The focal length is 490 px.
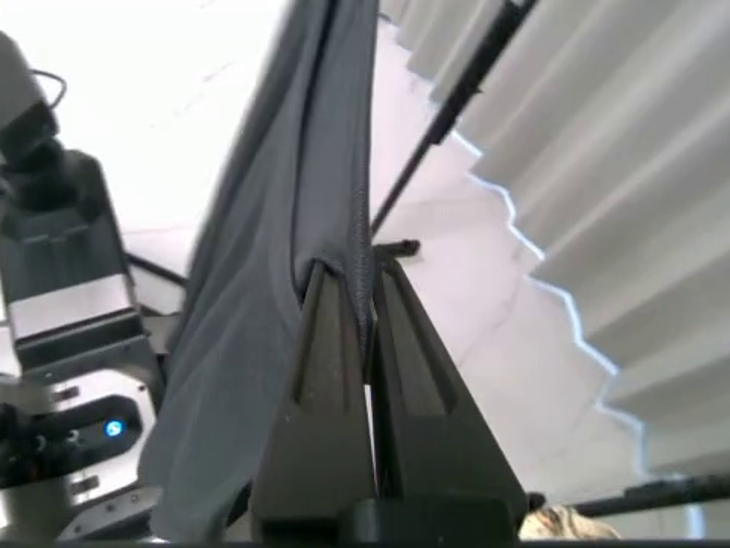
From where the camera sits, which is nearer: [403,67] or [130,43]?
[130,43]

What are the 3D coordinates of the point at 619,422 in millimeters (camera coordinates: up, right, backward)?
(-404, 688, -1410)

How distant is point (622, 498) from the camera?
0.757m

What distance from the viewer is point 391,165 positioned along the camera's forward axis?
162.5 centimetres

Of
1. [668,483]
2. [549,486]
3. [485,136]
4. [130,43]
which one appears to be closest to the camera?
[668,483]

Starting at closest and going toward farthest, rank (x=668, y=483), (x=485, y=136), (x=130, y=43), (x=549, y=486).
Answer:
1. (x=668, y=483)
2. (x=549, y=486)
3. (x=130, y=43)
4. (x=485, y=136)

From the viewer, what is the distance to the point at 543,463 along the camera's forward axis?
1272 millimetres

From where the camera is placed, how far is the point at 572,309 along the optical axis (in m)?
1.557

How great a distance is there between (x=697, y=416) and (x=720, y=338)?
0.207 m

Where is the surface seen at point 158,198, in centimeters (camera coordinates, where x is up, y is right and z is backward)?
(19.6, -53.7, -123.1)

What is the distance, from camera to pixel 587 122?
1.425 meters

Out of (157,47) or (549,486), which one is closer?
(549,486)

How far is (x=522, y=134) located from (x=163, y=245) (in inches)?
44.22

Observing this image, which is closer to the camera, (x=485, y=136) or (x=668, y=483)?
(x=668, y=483)

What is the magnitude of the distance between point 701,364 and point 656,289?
0.657 feet

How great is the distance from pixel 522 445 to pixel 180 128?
125.8 centimetres

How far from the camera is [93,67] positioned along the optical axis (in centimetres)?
137.6

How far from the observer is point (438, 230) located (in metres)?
1.556

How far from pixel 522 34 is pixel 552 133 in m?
0.308

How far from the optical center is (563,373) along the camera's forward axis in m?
1.437

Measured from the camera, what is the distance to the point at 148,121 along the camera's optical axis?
134.4 cm

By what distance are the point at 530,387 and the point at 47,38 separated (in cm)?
171.5

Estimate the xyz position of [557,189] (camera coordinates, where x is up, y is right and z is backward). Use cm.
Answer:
(25.0, 56.2, -151.8)
